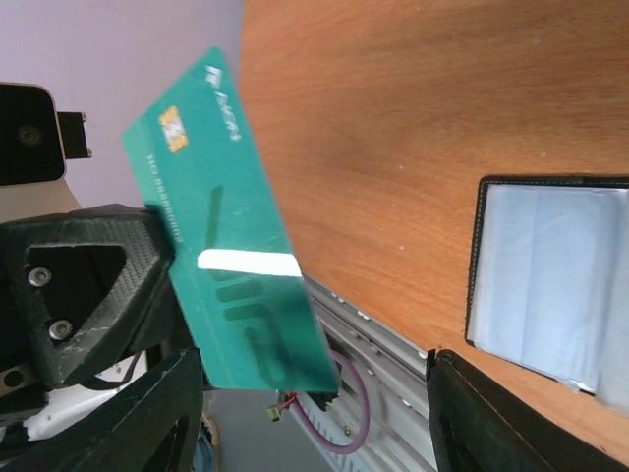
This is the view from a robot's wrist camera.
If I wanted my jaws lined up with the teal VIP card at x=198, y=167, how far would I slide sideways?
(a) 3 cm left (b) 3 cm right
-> a
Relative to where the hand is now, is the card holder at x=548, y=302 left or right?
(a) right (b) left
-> a
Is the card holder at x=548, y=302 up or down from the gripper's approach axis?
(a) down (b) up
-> a
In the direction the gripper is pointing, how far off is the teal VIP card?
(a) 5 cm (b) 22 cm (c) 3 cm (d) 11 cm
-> c
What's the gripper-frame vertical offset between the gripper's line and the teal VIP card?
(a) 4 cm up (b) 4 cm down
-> a
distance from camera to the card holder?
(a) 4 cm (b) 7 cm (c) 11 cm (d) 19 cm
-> d
